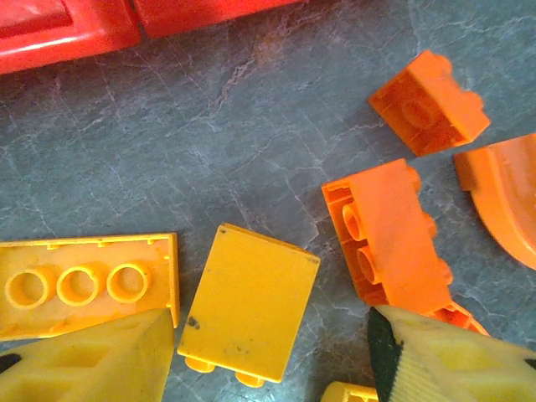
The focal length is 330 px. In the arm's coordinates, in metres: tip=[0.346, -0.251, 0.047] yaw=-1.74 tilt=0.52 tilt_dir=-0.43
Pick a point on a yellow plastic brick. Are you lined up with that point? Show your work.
Yellow plastic brick: at (248, 307)
Going straight down, the gripper lands at: (267, 322)
Error right in the picture ≈ -0.005 m
Error up in the picture ≈ 0.004 m
Picture right, in the arm's axes = (cos(yaw), sin(yaw)) = (cos(-1.74), sin(-1.74)) = (-0.168, -0.986)
Picture up, in the arm's axes = (-sin(yaw), cos(yaw)) = (0.986, -0.168)
Move = error right × picture right + error up × picture up = -0.005 × (-0.168, -0.986) + 0.004 × (0.986, -0.168) = (0.005, 0.004) m
New position = tip + move = (0.346, -0.251) + (0.005, 0.004) = (0.351, -0.247) m
Length of the move = √(0.005² + 0.004²) = 0.006 m
Lined up (within 0.02 m)? 0.006 < 0.02, so yes
